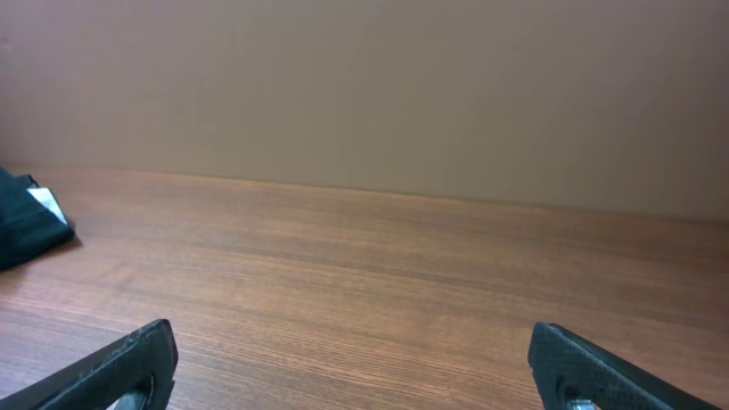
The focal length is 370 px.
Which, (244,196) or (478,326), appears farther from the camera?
(244,196)

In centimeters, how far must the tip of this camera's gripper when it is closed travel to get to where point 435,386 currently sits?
23.6

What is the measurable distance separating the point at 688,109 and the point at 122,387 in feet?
2.177

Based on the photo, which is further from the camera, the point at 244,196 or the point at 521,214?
the point at 244,196

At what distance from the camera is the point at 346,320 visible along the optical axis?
361mm

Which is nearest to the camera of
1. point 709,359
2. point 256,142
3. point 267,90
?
point 709,359

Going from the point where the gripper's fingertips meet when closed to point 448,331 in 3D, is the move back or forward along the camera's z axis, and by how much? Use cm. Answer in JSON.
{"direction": "forward", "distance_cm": 25.1}

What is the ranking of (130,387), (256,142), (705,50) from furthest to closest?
(256,142) → (705,50) → (130,387)

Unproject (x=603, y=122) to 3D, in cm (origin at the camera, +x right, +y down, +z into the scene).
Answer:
(34.4, -11.6, 52.1)

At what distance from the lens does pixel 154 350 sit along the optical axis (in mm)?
85

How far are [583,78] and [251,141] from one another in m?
0.532

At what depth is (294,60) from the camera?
1.915 feet

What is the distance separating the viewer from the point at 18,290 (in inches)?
15.97

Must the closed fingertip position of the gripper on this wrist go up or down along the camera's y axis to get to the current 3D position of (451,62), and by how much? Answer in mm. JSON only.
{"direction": "up", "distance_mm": 240}

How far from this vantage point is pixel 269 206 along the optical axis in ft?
1.936

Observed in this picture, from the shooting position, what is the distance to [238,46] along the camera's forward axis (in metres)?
0.595

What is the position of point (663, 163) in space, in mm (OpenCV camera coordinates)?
(435, -58, 525)

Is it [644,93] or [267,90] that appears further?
[267,90]

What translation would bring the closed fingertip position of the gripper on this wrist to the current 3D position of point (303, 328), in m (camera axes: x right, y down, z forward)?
(-0.055, 0.084, 0.257)

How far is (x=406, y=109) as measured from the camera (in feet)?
1.891

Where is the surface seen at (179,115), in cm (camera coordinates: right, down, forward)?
(-33.4, -16.2, 67.5)

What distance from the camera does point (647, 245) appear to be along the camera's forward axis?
0.479m

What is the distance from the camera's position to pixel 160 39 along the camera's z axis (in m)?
0.620

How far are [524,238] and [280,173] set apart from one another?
42.3cm

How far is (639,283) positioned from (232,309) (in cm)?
44.4

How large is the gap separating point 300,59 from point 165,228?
0.326 m

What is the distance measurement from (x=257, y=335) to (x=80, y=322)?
18.1 cm
